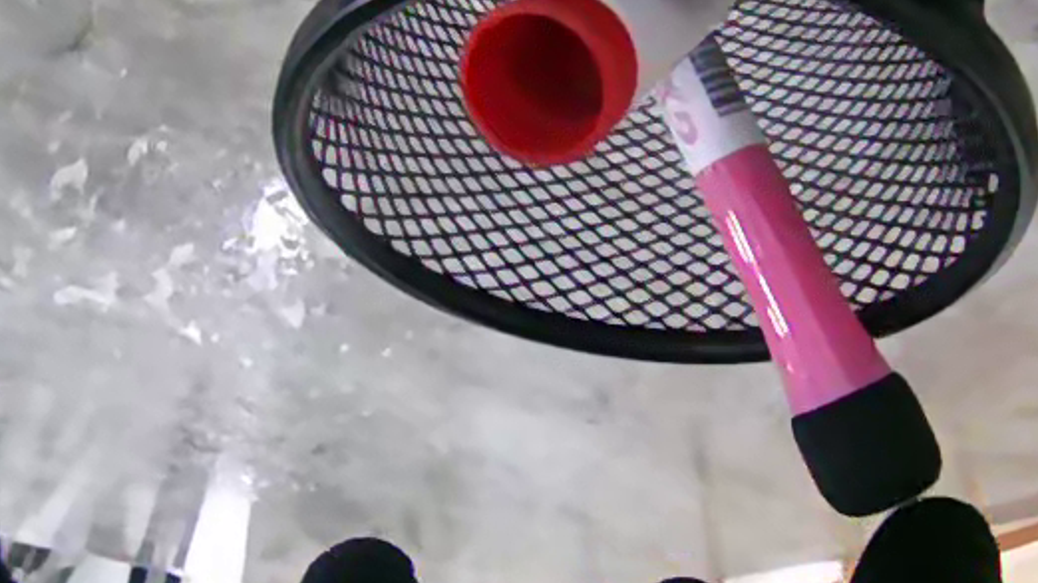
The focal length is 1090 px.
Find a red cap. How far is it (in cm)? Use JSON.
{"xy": [549, 46], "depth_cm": 9.2}
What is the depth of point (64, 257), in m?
0.40
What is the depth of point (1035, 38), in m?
0.24
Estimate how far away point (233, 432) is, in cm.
56.4
